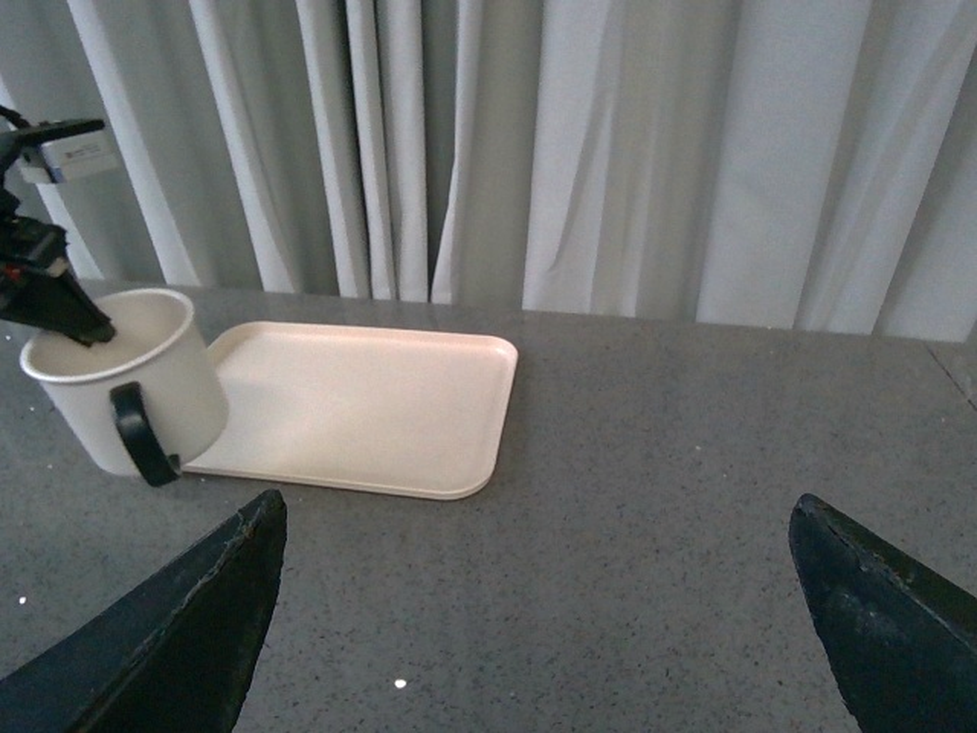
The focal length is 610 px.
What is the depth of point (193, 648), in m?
0.07
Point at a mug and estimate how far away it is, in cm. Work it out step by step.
Location: (141, 397)
Opposite edges: (73, 431), (199, 333)
Span in pixels = sqrt((199 - 73)**2 + (431 - 333)**2) = 160 px
Real span ~ 10.2 cm
Depth = focal length * real span / span in pixels = 610 * 10.2 / 160 = 38.9 cm
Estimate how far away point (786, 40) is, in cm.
48.5
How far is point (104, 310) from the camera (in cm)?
42.7
